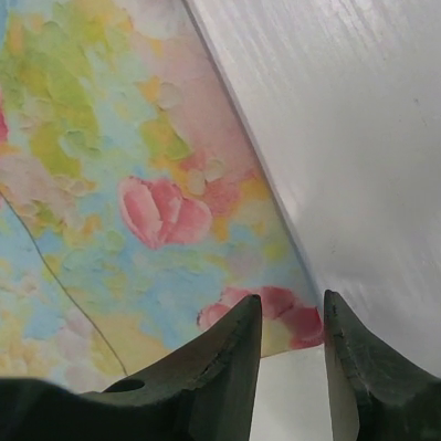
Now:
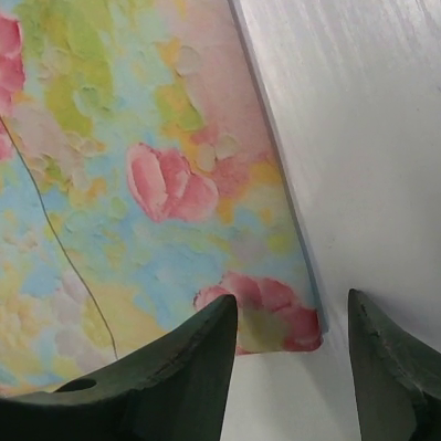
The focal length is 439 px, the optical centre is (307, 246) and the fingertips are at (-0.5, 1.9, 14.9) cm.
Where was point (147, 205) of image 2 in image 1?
[143, 234]
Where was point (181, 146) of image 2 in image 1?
[171, 174]
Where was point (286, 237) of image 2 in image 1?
[280, 244]
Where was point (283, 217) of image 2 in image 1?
[275, 226]
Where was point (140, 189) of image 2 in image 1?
[135, 220]
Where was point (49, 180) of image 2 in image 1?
[41, 224]
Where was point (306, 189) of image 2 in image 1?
[294, 199]
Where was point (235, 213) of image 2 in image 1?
[230, 230]
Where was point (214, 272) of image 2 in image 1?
[214, 290]
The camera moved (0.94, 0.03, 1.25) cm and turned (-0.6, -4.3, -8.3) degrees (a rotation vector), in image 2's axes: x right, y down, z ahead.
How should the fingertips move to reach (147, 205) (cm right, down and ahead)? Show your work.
In image 1: (143, 234)
Lens distortion: small
Corrected for the turn = (143, 234) rotated by (0.6, 4.3, 8.3) degrees = (183, 209)
Disparity in x = 183 - 147 = 36 px
Pixels from centre = 183 - 307 = -124 px
Depth = (focal length * move right - pixels from centre * move ahead) / disparity = (439 * 0.94 - (-124) * 1.25) / 36 = (412.66 - (-155)) / 36 = 567.66 / 36 = 15.8 cm
Right of the camera = (x - centre x) * depth / focal length = (147 - 307) * 15.8 / 439 = -5.8 cm
Down from the camera = (y - centre y) * depth / focal length = (205 - 246) * 15.8 / 439 = -1.5 cm
From the fingertips = (right, down, depth) - fingertips = (-5.8, -1.5, 15.8) - (-0.5, 1.9, 14.9) = (-5.3, -3.4, 0.9) cm
Between the fingers? no
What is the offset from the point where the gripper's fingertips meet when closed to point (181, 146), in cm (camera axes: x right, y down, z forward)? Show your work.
In image 1: (171, 174)
Lens distortion: small
Corrected for the turn = (171, 174) rotated by (0.6, 4.3, 8.3) degrees = (218, 154)
Disparity in x = 218 - 181 = 37 px
Pixels from centre = 218 - 307 = -89 px
Depth = (focal length * move right - pixels from centre * move ahead) / disparity = (439 * 0.94 - (-89) * 1.25) / 37 = (412.66 - (-111.25)) / 37 = 523.91 / 37 = 14.2 cm
Right of the camera = (x - centre x) * depth / focal length = (181 - 307) * 14.2 / 439 = -4.1 cm
Down from the camera = (y - centre y) * depth / focal length = (146 - 246) * 14.2 / 439 = -3.2 cm
From the fingertips = (right, down, depth) - fingertips = (-4.1, -3.2, 14.2) - (-0.5, 1.9, 14.9) = (-3.6, -5.1, -0.7) cm
Between the fingers? no
